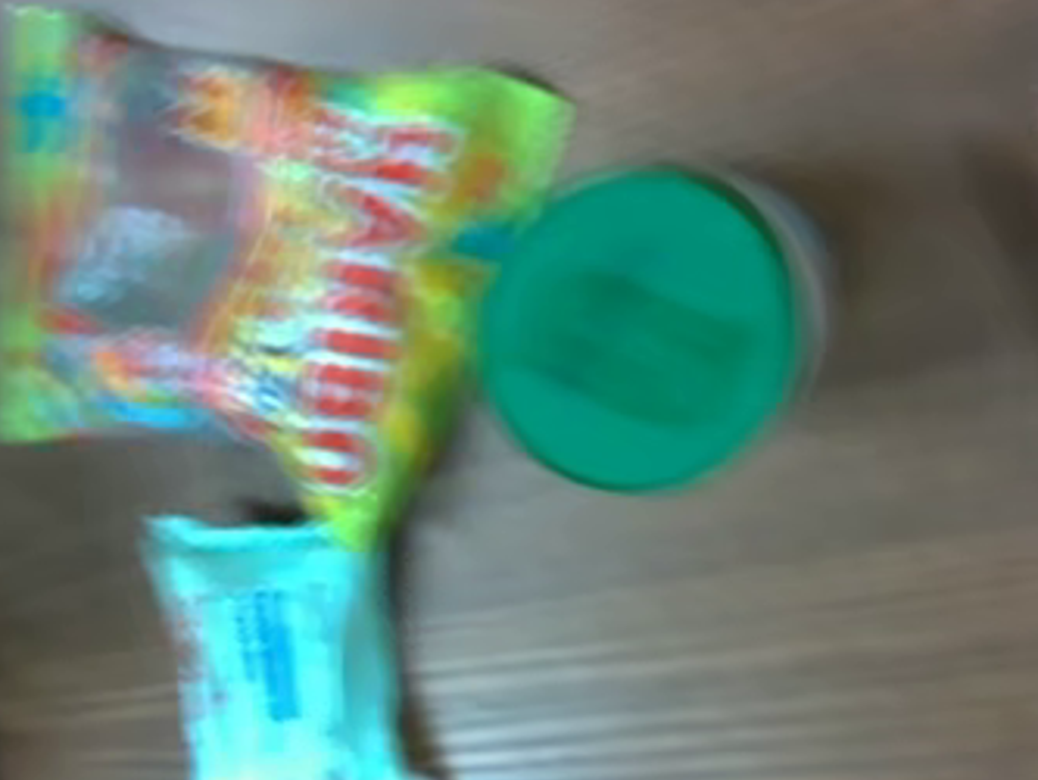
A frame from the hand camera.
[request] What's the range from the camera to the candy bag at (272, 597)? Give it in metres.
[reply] Estimated at 0.318 metres.
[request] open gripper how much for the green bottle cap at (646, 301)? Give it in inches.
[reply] I'd put it at 2.4 inches.
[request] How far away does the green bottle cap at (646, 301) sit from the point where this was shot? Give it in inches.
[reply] 7.9 inches.
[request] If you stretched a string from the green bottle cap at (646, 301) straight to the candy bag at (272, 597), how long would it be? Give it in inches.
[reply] approx 6.6 inches
